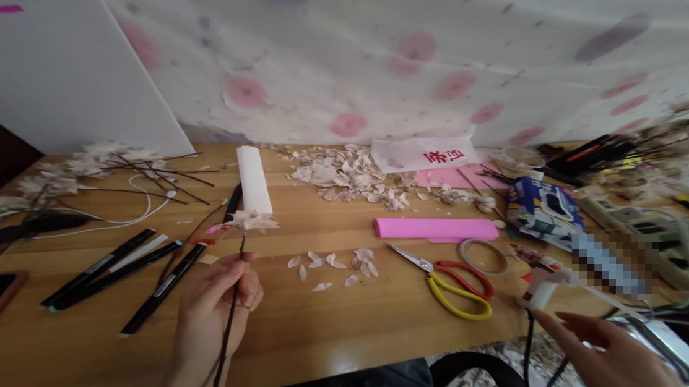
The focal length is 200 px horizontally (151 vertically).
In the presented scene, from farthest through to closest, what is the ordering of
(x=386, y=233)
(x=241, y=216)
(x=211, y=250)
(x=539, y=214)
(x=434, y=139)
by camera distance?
(x=434, y=139) → (x=539, y=214) → (x=386, y=233) → (x=211, y=250) → (x=241, y=216)

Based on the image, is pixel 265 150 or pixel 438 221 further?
pixel 265 150

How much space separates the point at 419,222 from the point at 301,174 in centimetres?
29.1

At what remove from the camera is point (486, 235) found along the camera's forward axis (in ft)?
1.404

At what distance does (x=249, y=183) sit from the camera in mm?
392

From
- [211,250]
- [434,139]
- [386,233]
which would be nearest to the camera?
[211,250]

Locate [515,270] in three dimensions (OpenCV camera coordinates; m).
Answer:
(0.315, 0.191, 0.380)

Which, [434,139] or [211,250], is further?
[434,139]

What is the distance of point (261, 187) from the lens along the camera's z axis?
0.396 metres

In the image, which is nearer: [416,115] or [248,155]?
[248,155]

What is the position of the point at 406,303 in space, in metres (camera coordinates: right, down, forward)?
(0.096, 0.231, 0.308)

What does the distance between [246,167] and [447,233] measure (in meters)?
0.464

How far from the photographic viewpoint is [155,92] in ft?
1.061

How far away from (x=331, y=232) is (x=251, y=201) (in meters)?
0.170

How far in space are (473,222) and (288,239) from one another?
0.379m

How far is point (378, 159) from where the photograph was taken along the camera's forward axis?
1.807ft

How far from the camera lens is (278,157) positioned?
1.624ft

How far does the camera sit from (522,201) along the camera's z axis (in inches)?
18.33

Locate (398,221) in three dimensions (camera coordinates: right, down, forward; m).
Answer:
(0.104, 0.074, 0.389)

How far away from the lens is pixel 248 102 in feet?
1.344

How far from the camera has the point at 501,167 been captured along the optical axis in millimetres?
623

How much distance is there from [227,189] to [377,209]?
1.063 ft

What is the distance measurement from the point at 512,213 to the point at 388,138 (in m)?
0.393
